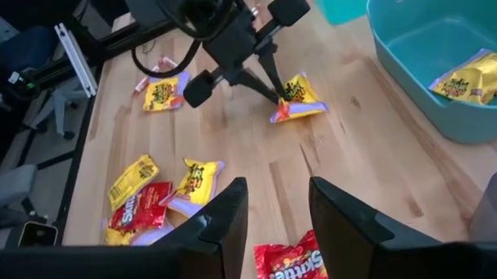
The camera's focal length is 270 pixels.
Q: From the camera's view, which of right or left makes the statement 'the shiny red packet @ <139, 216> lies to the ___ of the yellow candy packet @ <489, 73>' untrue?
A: right
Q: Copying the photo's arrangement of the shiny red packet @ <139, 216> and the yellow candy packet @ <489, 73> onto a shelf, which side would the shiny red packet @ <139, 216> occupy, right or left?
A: left
